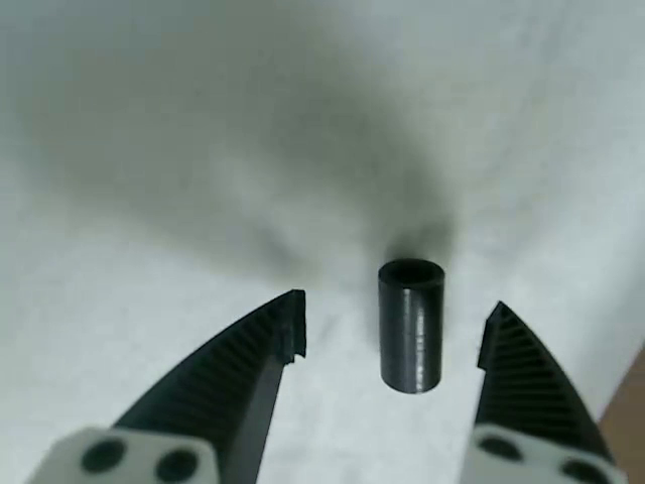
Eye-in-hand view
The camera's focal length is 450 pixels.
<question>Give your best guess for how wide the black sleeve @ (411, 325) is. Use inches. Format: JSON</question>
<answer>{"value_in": 0.7}</answer>
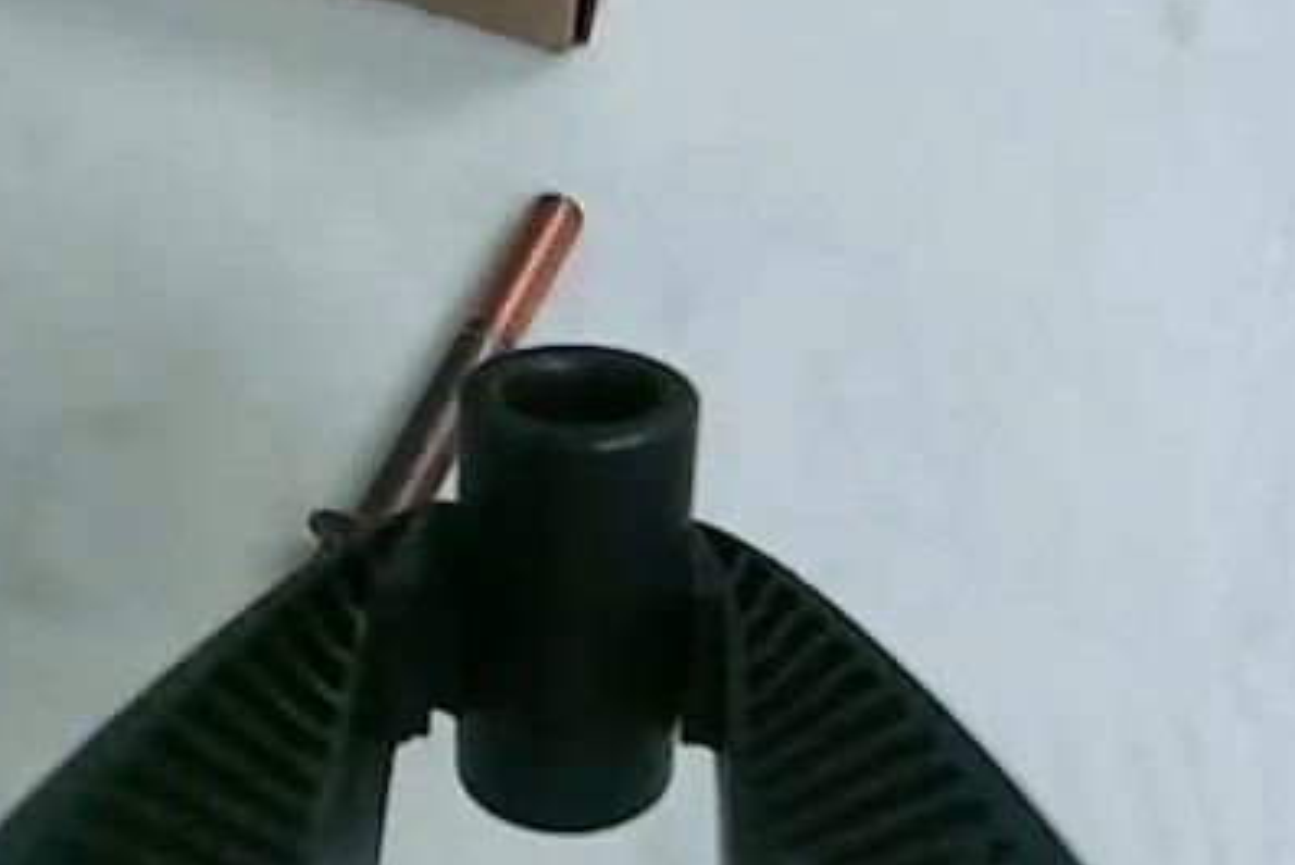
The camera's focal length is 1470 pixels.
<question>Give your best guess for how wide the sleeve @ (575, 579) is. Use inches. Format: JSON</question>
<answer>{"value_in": 0.8}</answer>
